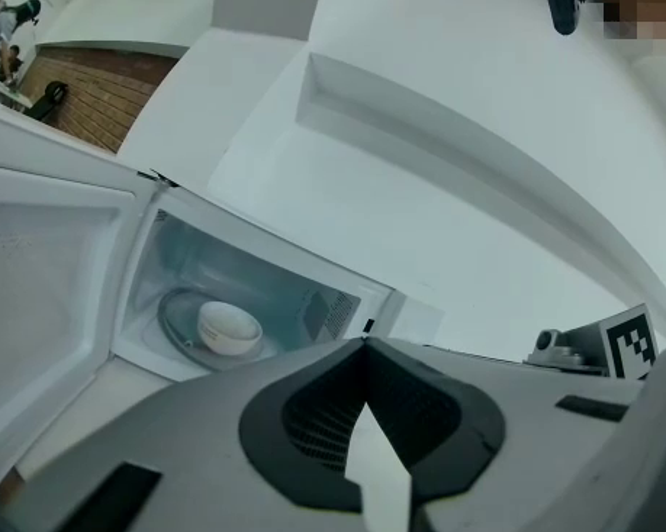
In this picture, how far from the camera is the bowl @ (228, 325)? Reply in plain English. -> The bowl @ (228, 325) lies at roughly 33 centimeters from the camera.
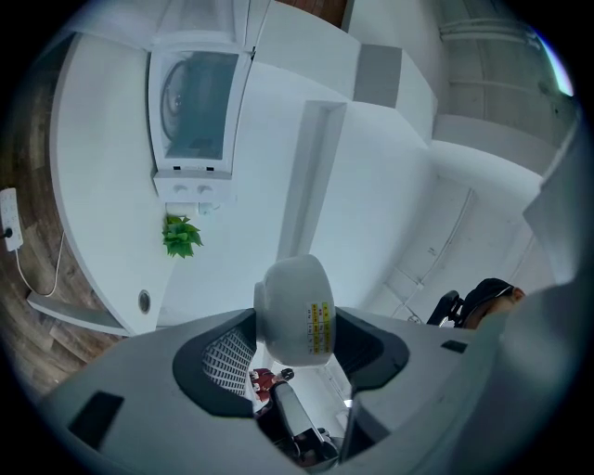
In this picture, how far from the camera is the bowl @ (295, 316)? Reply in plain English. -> The bowl @ (295, 316) lies at roughly 9 centimeters from the camera.
